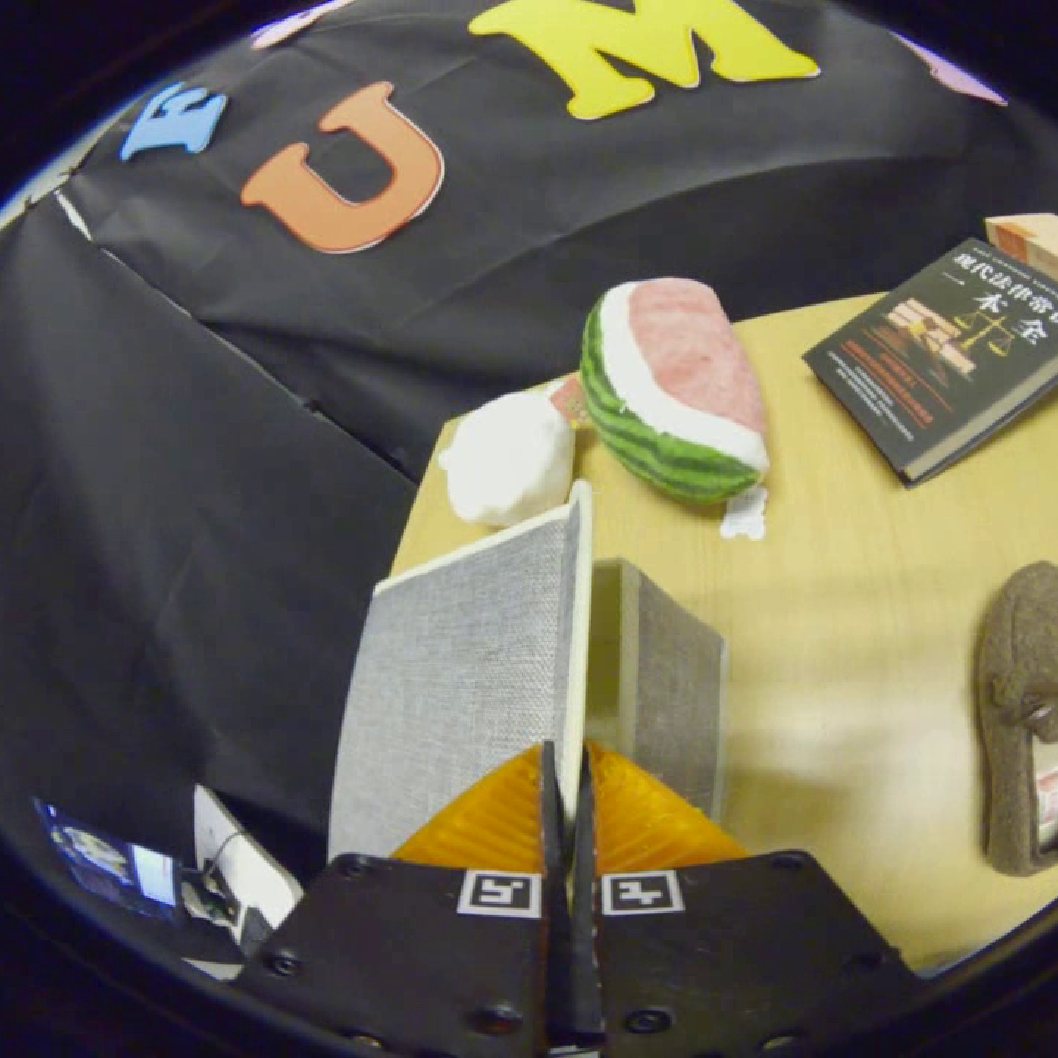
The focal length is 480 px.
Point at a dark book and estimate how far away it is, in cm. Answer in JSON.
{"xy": [949, 356], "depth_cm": 26.6}
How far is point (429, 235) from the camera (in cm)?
52.6
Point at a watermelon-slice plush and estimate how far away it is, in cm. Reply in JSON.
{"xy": [673, 384], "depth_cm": 34.6}
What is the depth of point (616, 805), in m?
0.101
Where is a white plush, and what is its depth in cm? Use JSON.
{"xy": [509, 460], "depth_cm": 44.6}
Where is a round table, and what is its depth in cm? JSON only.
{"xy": [877, 588], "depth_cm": 29.5}
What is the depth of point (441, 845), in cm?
7.9
